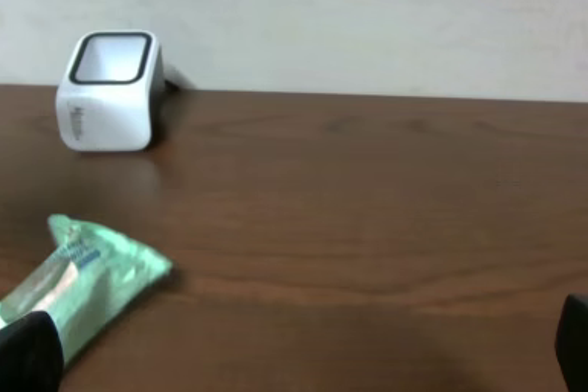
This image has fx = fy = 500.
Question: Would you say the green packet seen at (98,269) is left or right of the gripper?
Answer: left

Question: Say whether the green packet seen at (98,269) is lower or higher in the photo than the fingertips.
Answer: higher

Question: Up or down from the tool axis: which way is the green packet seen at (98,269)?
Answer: down

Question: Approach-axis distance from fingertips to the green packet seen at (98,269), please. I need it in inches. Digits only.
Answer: 6.0

